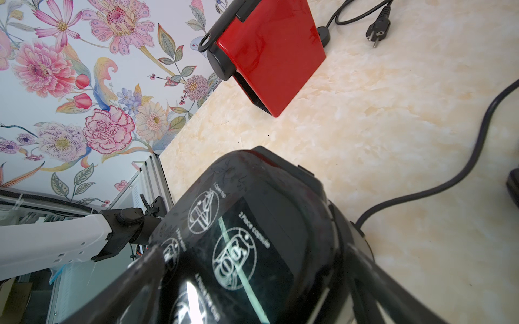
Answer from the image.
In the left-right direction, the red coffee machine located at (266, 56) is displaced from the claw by 22 millimetres right.
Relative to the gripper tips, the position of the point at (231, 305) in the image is lower.
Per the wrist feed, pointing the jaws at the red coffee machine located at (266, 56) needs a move up.
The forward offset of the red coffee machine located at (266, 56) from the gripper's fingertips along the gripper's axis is 331 millimetres.
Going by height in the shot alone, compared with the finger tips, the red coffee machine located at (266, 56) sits higher.
